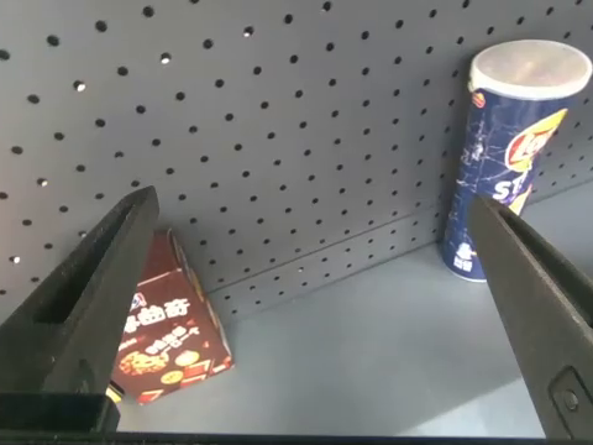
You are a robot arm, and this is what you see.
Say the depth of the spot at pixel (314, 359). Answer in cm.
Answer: Approximately 35.4 centimetres.
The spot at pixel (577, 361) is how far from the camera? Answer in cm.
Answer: Approximately 8.0 centimetres.
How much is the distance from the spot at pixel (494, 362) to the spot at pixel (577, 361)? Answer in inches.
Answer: Approximately 11.7 inches.
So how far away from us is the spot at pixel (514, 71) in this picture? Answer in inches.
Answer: Approximately 10.9 inches.
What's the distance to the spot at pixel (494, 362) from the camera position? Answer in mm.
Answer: Approximately 342 millimetres.
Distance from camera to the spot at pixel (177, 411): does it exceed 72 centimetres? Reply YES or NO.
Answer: NO.
